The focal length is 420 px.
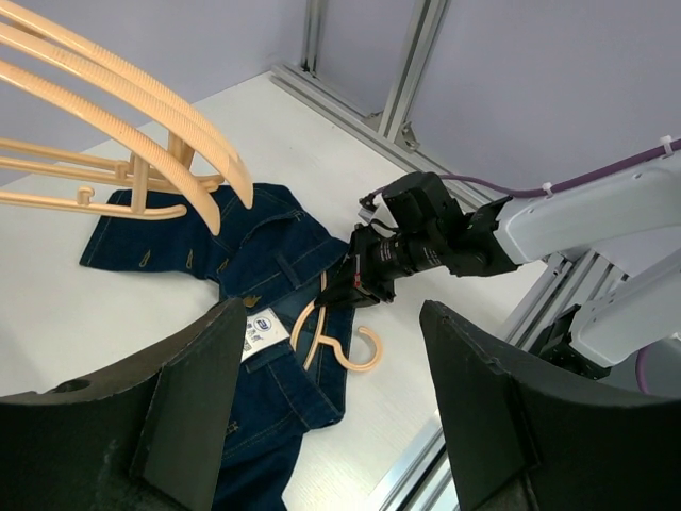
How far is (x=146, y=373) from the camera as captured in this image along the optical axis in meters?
0.082

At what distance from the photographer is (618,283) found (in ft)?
2.393

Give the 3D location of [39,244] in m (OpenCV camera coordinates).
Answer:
(-0.440, -0.022, 0.597)

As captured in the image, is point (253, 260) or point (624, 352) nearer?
point (624, 352)

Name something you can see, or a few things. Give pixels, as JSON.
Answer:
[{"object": "hanger", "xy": [363, 367]}]

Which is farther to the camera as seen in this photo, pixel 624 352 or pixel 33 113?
pixel 33 113

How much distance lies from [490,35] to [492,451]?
71.6cm

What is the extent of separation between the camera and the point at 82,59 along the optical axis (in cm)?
22.0

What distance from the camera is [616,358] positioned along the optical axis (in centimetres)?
44.4

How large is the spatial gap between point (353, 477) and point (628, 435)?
0.509 metres

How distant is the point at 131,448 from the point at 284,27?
3.144ft

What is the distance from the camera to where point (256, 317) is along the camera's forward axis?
543 millimetres

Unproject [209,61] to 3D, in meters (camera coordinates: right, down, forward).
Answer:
(-0.252, -0.375, 0.778)

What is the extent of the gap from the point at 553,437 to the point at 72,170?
33.3 cm

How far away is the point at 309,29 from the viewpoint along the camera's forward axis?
35.67 inches

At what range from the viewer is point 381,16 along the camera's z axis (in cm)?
79.1

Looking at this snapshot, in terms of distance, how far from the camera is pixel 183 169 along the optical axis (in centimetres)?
27.5

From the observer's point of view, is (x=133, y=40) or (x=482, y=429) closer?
(x=482, y=429)
